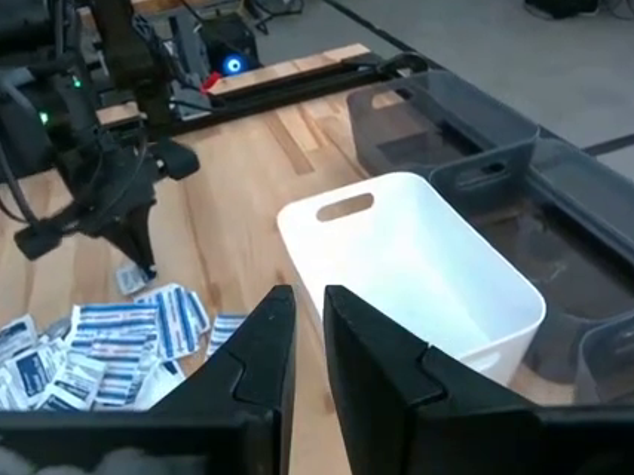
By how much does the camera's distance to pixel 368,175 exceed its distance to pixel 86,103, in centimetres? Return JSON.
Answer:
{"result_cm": 20.8}
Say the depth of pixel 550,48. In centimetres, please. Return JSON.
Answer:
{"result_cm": 288.9}
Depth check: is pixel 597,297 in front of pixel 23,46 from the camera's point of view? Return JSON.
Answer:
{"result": false}
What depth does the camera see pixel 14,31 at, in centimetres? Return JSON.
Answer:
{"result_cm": 36.1}
